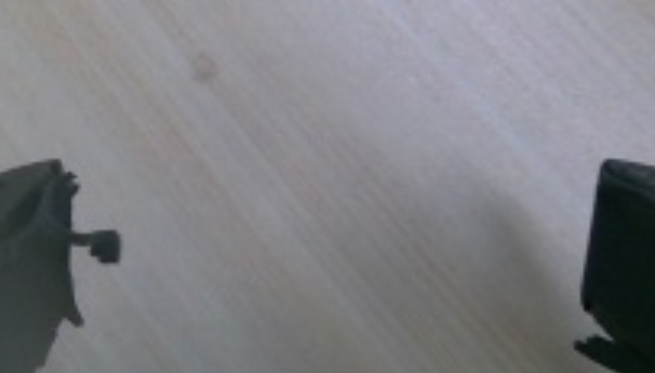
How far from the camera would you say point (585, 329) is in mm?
136

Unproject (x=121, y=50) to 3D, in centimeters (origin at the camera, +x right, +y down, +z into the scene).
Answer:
(-4.5, -3.0, 14.9)

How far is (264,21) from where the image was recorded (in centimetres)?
14.6

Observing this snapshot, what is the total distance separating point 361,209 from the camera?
0.464ft

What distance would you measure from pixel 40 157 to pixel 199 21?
4.6cm

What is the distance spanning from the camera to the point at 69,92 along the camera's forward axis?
14.9 cm

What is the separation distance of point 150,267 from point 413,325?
0.179 ft

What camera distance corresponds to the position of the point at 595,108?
0.138m

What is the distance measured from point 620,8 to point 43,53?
11.9 cm

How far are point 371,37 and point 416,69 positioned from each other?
0.44 inches

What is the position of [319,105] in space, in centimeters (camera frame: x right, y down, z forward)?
(-0.2, -1.7, 14.3)

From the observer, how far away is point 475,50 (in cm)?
14.1

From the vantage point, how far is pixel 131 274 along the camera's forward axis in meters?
0.146

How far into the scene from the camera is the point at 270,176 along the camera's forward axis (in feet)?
0.471

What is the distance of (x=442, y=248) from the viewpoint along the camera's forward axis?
13.9cm

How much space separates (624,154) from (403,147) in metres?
0.041

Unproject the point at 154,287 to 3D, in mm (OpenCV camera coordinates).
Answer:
(-36, 21, 145)

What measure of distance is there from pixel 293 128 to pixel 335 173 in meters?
0.013
